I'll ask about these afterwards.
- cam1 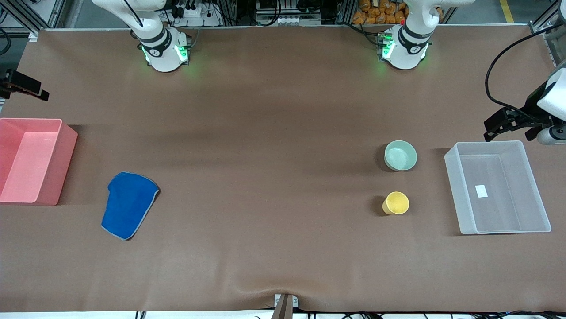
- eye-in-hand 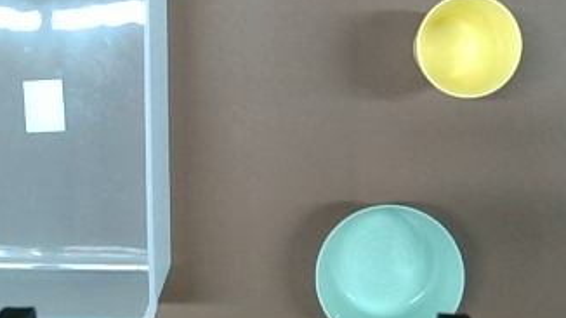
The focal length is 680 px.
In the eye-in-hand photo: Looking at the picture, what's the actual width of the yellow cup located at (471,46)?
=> 9 centimeters
